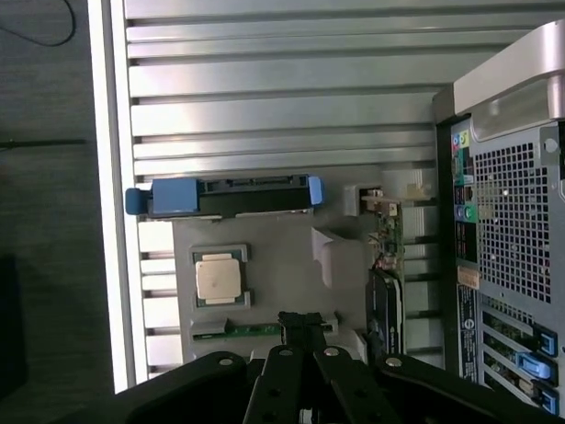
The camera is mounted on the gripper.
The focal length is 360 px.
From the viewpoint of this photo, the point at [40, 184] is 122.2 cm away.
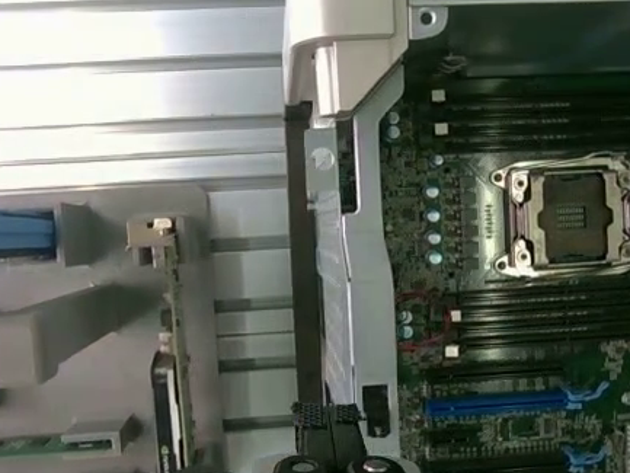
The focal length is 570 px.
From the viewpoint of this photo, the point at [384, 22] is 21.1 cm away.
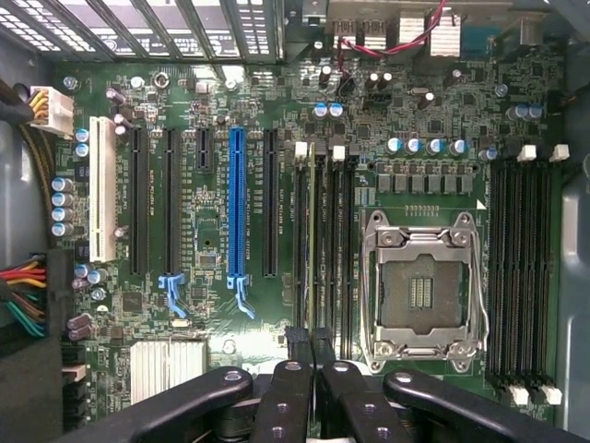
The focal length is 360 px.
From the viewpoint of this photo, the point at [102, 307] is 22.8 cm away.
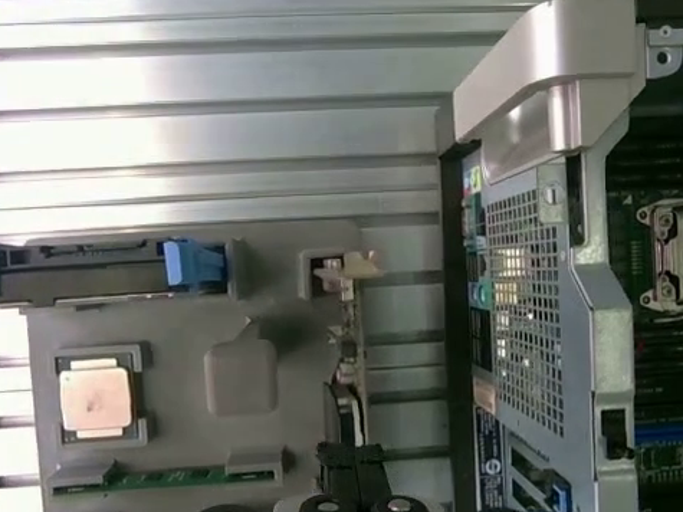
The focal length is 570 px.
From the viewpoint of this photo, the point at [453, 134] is 33.7 cm away.
